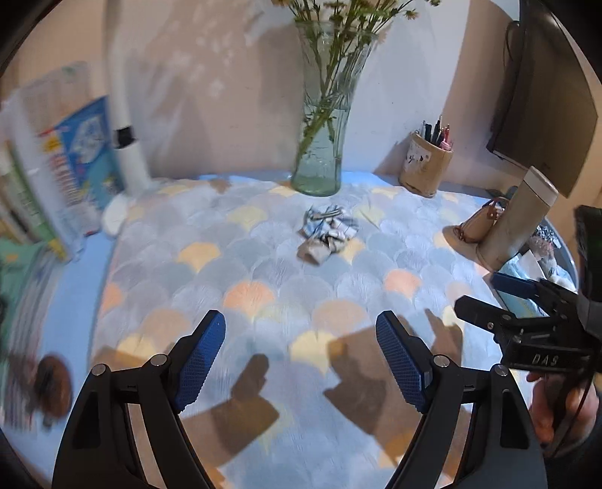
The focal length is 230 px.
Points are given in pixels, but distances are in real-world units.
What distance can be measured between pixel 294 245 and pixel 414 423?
254mm

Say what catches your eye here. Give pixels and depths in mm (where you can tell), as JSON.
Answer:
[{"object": "cloth", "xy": [285, 293], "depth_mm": 250}, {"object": "small brown bag", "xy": [478, 225], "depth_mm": 313}, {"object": "tall beige flask", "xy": [517, 222]}, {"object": "pen holder", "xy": [425, 165], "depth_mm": 378}]

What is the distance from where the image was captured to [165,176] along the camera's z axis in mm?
385

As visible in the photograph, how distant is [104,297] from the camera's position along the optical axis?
0.206 m

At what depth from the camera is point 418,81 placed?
0.309m

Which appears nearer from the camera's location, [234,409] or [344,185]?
[234,409]

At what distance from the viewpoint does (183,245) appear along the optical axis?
27.6 cm

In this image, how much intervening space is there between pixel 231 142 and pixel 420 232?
360 mm

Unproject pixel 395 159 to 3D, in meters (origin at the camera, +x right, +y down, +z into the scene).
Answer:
(0.211, -0.201, 0.447)

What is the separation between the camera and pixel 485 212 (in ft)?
0.979

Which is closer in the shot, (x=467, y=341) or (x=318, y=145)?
(x=467, y=341)

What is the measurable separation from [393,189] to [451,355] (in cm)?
32.4

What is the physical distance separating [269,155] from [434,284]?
35.1 cm

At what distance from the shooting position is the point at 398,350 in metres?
0.082

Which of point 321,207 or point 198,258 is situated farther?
point 321,207

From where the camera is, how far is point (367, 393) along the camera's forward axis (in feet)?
0.602

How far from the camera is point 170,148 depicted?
1.137 feet

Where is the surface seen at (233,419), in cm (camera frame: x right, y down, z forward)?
(-5.7, 14.7, 15.7)
